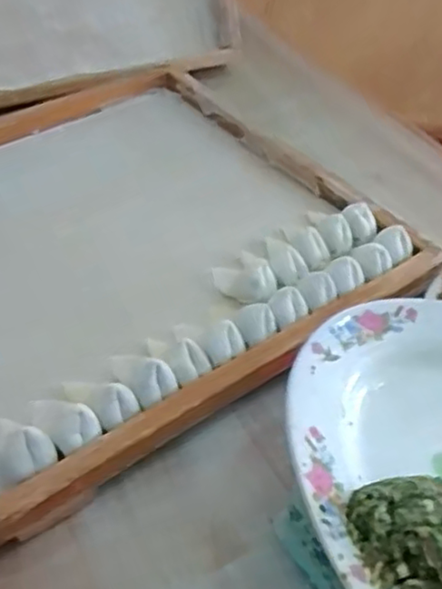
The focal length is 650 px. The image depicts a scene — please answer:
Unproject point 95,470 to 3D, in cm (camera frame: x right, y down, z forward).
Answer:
(-8.1, 11.3, 40.3)

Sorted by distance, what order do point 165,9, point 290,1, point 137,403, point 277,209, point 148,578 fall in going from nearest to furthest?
point 148,578 < point 137,403 < point 277,209 < point 165,9 < point 290,1

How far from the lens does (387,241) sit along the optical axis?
0.583 meters

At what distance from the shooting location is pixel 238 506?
1.437 feet

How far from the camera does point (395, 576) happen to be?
0.305m

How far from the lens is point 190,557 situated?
1.339 ft

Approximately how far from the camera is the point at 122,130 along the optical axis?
72.6cm

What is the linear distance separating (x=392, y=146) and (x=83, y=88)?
37.1cm

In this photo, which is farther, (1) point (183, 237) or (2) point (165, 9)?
(2) point (165, 9)

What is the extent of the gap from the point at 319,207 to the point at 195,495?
332 mm

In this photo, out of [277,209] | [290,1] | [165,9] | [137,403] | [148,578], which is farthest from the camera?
[290,1]

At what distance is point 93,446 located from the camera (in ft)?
1.341

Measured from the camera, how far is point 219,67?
2.835ft

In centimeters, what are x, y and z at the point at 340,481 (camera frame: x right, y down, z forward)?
(6.3, 9.9, 34.4)

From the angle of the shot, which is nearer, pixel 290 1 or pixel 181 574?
pixel 181 574

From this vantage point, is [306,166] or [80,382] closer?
[80,382]

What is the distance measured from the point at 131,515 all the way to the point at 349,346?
18.4 centimetres

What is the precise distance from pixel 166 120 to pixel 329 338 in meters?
0.432

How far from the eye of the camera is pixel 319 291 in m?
0.534

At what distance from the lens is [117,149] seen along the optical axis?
696 mm

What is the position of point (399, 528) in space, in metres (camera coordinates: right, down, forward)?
(0.084, 0.111, 0.310)

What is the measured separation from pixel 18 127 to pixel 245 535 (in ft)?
1.606

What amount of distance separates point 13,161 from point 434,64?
1201 millimetres
